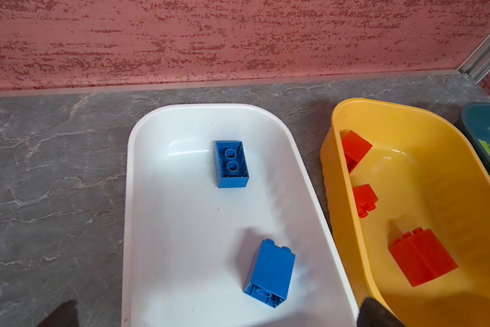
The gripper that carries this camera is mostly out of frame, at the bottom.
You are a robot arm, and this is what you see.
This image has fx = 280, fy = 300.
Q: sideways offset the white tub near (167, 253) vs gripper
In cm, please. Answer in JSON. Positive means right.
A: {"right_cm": -4.6}
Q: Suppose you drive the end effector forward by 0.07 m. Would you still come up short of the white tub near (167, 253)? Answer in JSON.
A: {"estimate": true}
